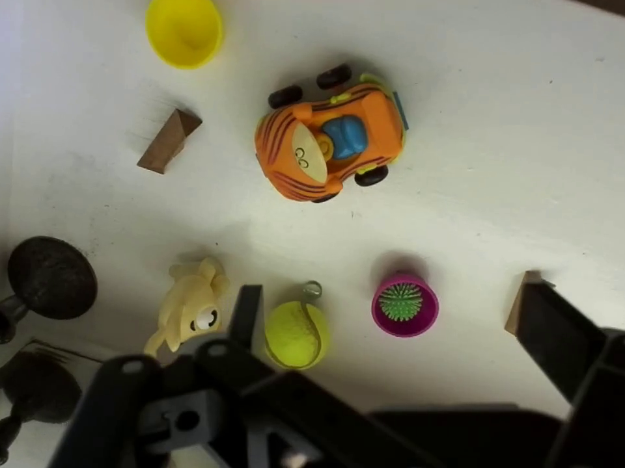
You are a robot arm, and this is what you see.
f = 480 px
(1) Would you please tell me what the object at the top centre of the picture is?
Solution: It is an orange toy car.
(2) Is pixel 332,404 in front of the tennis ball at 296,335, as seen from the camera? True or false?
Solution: true
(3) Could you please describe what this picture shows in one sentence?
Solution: A black robotic gripper is over a white surface with an orange toy car, a yellow ball, small yellow and purple cups, a green spiky ball, a pale yellow toy animal, wooden pieces and dark goblet-like objects.
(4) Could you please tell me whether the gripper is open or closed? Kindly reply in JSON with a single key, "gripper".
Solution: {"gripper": "open"}
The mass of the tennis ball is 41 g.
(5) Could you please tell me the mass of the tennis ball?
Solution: It is 41 g.
